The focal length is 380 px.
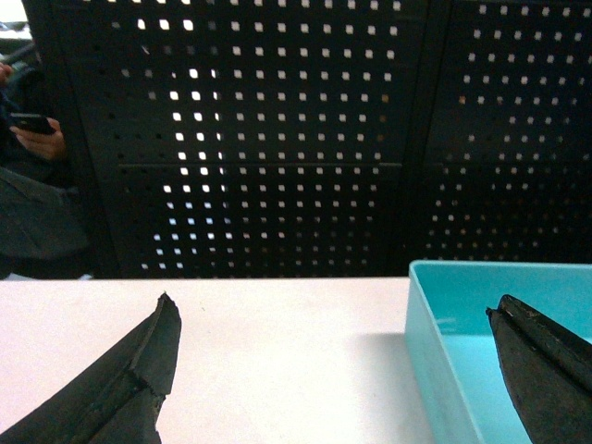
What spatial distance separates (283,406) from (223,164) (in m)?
0.476

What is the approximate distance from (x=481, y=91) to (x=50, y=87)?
2.435 feet

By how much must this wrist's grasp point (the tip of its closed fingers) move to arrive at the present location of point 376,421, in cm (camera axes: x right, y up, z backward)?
(5.9, -15.7, -25.1)

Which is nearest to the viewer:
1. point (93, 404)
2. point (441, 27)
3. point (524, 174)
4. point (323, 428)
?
point (93, 404)

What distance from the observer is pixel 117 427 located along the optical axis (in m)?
0.070

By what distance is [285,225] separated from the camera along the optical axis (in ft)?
2.555

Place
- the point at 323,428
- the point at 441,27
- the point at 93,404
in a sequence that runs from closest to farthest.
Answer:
the point at 93,404 < the point at 323,428 < the point at 441,27

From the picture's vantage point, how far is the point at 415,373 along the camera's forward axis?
0.384 meters

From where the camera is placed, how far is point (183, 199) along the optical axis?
74.0 centimetres

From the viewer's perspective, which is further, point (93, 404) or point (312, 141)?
point (312, 141)

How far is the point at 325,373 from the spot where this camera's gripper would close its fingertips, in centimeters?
32.4

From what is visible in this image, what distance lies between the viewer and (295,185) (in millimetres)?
744

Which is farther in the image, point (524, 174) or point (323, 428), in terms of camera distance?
point (524, 174)

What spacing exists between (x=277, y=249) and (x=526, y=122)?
1.824 ft

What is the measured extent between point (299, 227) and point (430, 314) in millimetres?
475

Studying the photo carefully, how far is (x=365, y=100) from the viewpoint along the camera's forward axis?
67.2 cm

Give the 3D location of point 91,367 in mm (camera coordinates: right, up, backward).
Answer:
(-42, -27, -73)

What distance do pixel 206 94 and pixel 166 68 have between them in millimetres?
74

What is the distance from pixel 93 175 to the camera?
70.0 centimetres

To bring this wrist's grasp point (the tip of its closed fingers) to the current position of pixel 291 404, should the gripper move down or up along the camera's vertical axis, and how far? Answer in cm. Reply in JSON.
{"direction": "down", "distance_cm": 14.9}

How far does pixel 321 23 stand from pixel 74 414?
0.652 meters

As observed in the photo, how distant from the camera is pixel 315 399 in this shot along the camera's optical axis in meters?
0.372

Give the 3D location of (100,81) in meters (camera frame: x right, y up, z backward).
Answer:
(-0.341, 0.250, -0.622)

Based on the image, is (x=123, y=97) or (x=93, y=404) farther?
(x=123, y=97)

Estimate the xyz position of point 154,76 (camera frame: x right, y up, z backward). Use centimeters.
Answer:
(-25.1, 25.9, -62.1)

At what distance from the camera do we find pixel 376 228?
80.9 centimetres

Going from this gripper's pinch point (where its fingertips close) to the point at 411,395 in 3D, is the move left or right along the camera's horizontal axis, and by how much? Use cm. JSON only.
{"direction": "right", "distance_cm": 9.8}
